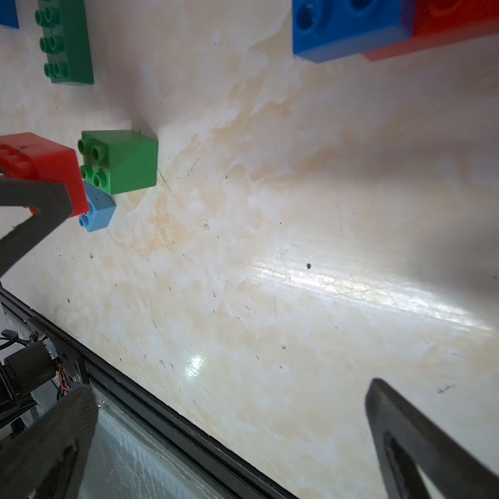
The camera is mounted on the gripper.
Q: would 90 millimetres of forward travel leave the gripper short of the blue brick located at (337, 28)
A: nope
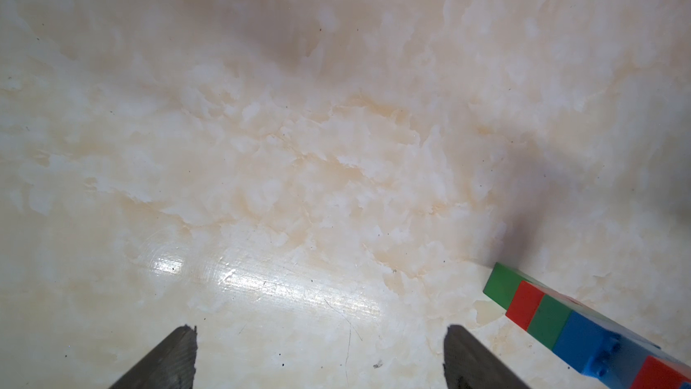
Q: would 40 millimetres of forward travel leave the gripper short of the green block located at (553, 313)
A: yep
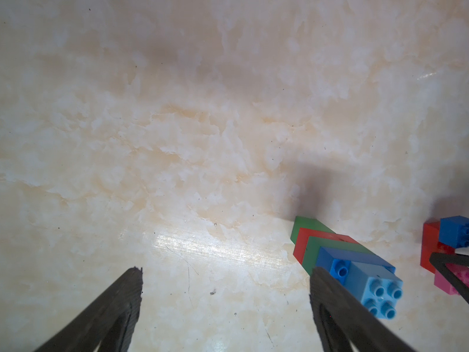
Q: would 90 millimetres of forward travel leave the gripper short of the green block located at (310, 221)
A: yep
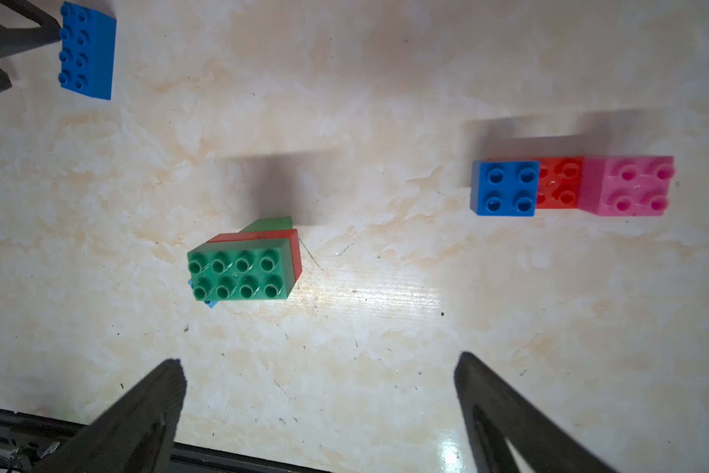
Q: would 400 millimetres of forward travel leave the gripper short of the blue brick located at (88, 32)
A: nope
